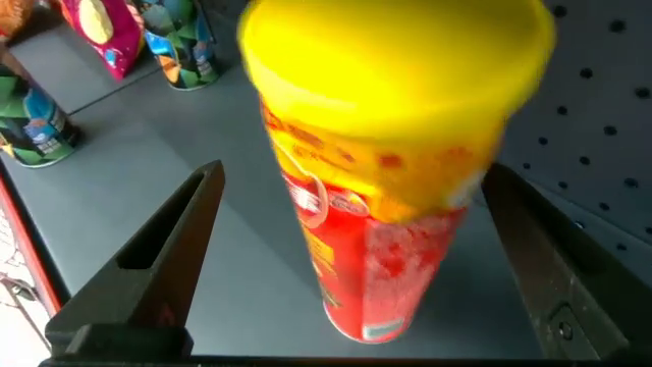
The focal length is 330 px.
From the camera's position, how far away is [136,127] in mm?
386

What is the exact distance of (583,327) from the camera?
0.072 metres

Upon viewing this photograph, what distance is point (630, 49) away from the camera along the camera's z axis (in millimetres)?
172

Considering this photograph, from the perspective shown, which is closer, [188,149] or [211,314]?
[211,314]

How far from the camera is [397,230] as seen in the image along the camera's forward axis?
10.1cm

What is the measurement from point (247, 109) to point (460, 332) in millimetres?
313

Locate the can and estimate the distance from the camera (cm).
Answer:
[387, 234], 10.3 cm

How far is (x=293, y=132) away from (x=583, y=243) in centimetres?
7.5

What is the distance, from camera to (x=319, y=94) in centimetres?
7.0

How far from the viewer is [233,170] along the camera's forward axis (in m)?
0.338

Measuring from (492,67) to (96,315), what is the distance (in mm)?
93

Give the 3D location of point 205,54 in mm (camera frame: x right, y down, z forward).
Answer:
(-144, -155, 398)

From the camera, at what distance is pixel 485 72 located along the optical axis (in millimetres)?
68

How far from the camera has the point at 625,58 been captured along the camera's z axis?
0.575 feet

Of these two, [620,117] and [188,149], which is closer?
[620,117]

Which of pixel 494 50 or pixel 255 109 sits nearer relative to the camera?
pixel 494 50

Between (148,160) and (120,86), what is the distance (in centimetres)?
15.8

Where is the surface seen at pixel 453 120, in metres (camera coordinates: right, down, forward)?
(0.026, -0.013, 0.068)
